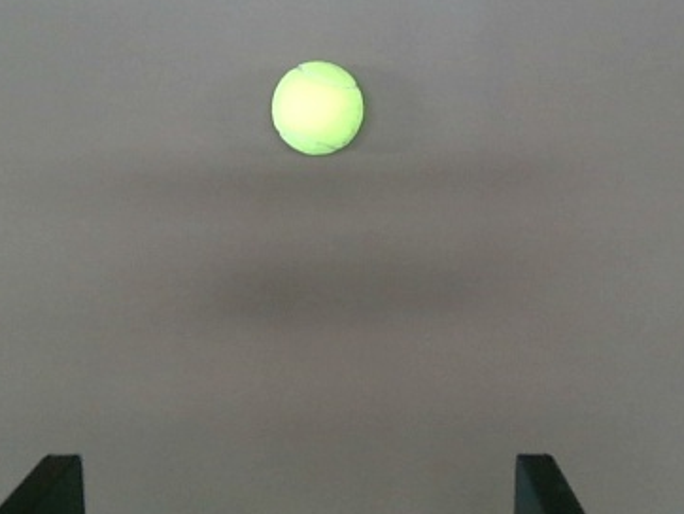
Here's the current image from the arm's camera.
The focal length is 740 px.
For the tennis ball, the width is 6.3 cm.
